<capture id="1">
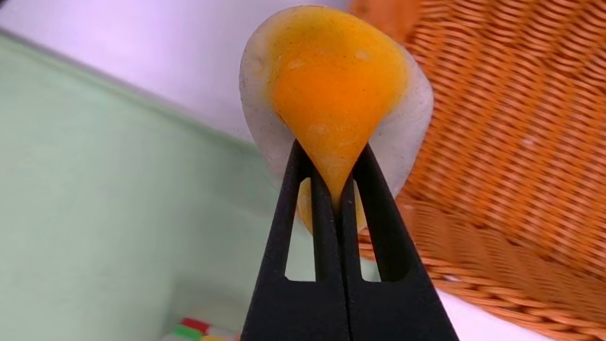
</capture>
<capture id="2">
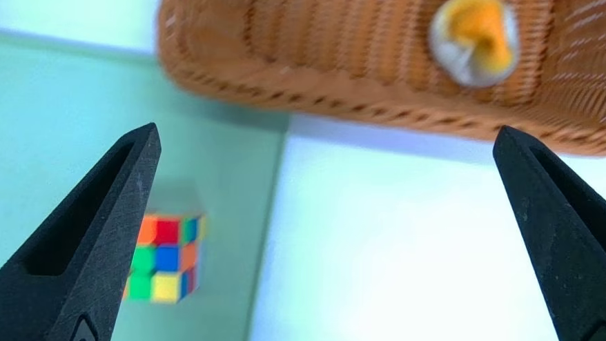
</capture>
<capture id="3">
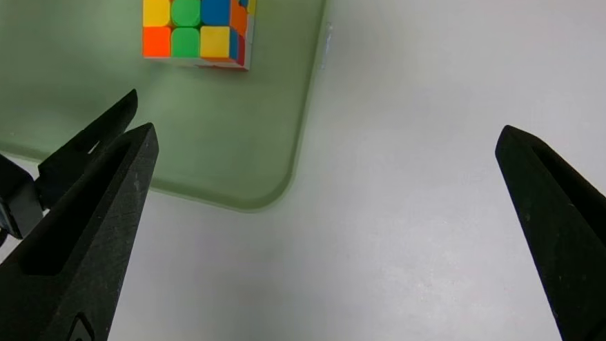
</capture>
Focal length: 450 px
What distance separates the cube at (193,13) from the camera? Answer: around 260 millimetres
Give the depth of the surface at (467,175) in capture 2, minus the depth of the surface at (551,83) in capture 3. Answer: 50 millimetres
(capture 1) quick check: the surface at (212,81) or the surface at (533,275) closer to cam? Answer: the surface at (533,275)
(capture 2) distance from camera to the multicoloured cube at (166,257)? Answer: around 294 millimetres
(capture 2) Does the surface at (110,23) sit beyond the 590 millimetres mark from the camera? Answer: no
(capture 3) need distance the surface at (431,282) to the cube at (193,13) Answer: around 237 millimetres
